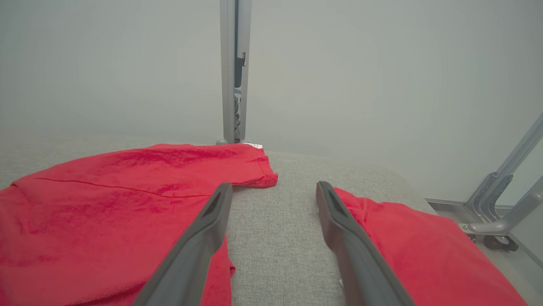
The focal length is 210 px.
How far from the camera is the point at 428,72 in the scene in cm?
57.2

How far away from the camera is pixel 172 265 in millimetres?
62

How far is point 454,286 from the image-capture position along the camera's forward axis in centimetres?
18.2

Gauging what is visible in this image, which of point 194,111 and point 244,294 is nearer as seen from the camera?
point 244,294

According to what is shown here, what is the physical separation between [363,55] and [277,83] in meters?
0.240

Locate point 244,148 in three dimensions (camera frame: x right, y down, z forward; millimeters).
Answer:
(-48, -38, 369)

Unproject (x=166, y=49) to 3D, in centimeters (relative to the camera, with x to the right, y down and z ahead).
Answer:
(-27.4, -31.7, 54.1)

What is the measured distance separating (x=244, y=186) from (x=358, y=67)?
0.498m

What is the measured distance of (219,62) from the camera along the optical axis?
22.25 inches

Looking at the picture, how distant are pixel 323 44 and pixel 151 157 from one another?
1.663 feet

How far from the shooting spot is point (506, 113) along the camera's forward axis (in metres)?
0.627

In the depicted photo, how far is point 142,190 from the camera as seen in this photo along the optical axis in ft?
0.727

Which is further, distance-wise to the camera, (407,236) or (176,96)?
(176,96)

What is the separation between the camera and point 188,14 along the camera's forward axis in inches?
19.76

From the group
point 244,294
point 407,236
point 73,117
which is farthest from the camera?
point 73,117

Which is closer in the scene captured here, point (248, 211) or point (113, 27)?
point (248, 211)

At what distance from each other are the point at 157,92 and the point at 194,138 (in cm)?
16.7

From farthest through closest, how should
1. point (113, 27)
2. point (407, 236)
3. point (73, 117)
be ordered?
point (73, 117), point (113, 27), point (407, 236)

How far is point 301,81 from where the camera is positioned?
596 mm

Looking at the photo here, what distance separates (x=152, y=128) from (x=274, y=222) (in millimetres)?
596

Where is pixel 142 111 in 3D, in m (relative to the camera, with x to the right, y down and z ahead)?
(-0.393, -0.177, 0.631)

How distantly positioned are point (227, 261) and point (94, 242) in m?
0.115

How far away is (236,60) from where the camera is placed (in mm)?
572
